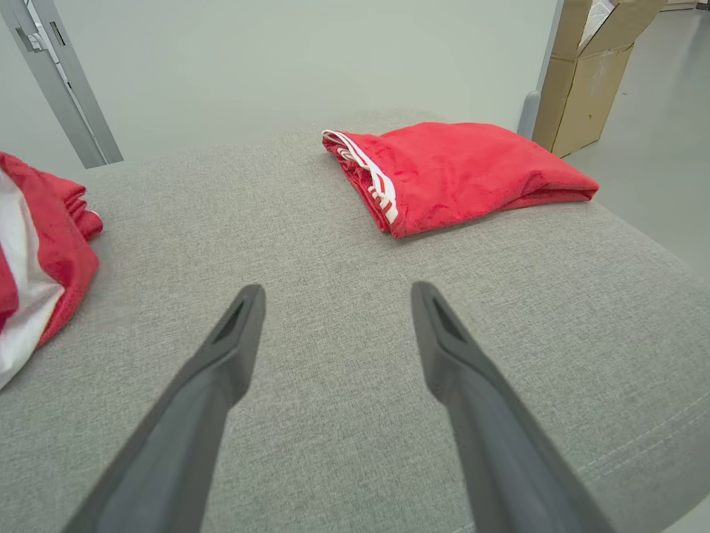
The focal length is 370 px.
Tell which is farther away: the spot at pixel (677, 226) or the spot at pixel (149, 186).
=> spot at pixel (677, 226)
Tell which is farther away: the spot at pixel (341, 138) or the spot at pixel (700, 32).
=> spot at pixel (700, 32)
Tell which is farther away: the spot at pixel (490, 388) or the spot at pixel (97, 73).
=> spot at pixel (97, 73)
What depth would a depth sensor at the camera report for the spot at pixel (242, 331)? (Unit: inches) Round it. Number only.
=> 3
